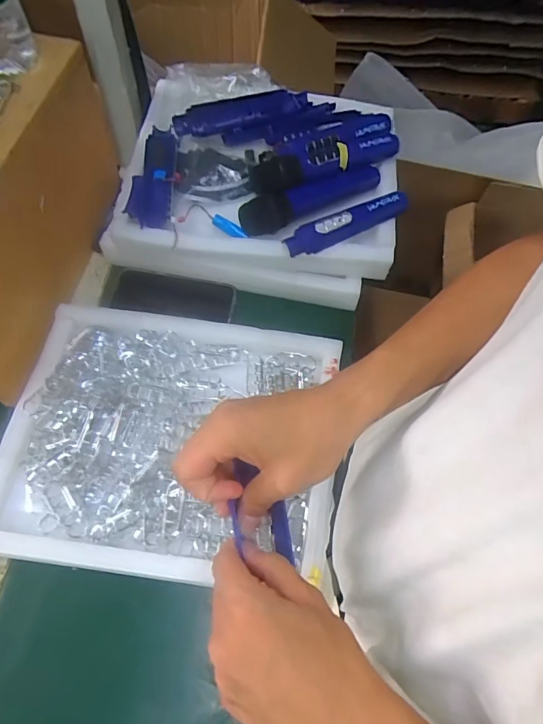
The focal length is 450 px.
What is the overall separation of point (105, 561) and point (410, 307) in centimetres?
96.7

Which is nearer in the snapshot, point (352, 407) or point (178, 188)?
point (352, 407)

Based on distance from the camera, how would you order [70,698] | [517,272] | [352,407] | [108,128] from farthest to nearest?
[108,128]
[70,698]
[517,272]
[352,407]

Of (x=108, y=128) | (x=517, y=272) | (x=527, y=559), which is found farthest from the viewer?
(x=108, y=128)

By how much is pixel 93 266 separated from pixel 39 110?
0.219m

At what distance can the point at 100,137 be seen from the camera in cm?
64.6

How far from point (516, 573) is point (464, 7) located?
2.080m

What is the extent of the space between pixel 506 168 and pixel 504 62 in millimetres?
915

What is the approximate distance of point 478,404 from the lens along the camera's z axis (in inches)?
9.00

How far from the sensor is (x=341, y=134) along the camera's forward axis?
2.000ft

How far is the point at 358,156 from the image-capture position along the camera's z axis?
1.951 feet

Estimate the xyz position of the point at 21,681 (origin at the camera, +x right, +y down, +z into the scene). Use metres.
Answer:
(-0.234, 0.300, 0.425)

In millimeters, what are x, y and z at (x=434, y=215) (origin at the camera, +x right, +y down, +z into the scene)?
(378, -339, 1047)

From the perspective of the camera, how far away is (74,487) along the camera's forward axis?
1.541ft

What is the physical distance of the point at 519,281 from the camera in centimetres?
32.8

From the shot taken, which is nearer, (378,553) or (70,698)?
(378,553)

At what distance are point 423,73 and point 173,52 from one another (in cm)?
110.2

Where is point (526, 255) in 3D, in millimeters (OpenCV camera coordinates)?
(192, -81, 341)

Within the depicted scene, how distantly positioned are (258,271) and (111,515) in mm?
337

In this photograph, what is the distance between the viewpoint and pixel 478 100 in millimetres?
1891

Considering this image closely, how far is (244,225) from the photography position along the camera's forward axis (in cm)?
56.8

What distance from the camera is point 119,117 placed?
64.8 cm
